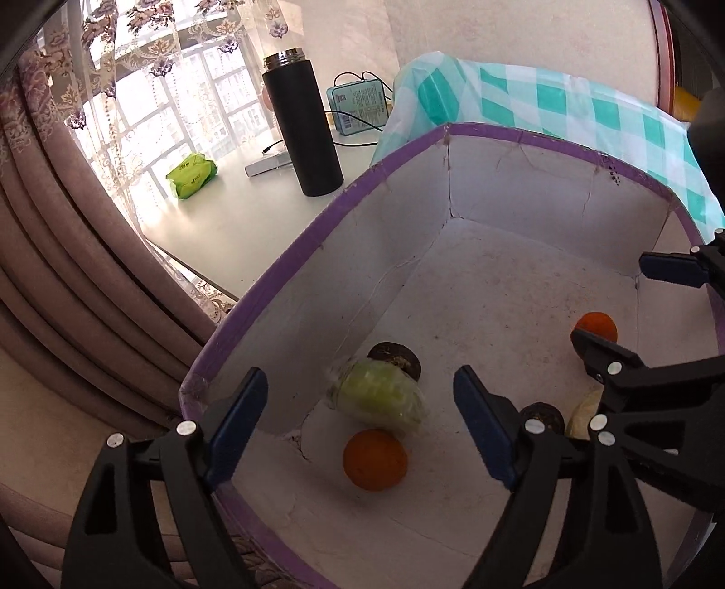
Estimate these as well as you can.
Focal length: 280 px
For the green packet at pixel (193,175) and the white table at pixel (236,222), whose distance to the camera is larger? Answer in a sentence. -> Comparing the white table at pixel (236,222) and the green packet at pixel (193,175), the more distant object is the green packet.
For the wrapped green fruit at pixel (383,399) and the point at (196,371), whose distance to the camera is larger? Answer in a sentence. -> Comparing the point at (196,371) and the wrapped green fruit at pixel (383,399), the more distant object is the wrapped green fruit at pixel (383,399).
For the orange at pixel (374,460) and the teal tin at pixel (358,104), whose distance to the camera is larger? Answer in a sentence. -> Comparing the teal tin at pixel (358,104) and the orange at pixel (374,460), the more distant object is the teal tin.
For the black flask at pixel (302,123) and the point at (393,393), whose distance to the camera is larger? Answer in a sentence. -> Comparing the point at (393,393) and the black flask at pixel (302,123), the more distant object is the black flask at pixel (302,123).
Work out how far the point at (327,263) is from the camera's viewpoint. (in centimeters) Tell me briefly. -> The depth of the point at (327,263) is 17.2 centimeters.
